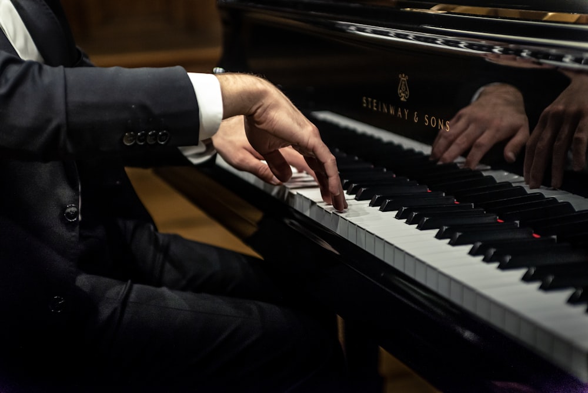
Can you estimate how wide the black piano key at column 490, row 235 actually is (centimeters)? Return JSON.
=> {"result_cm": 1.0}
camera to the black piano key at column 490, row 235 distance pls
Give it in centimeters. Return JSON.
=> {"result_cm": 93.4}
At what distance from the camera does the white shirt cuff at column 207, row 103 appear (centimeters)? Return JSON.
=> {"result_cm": 93.9}
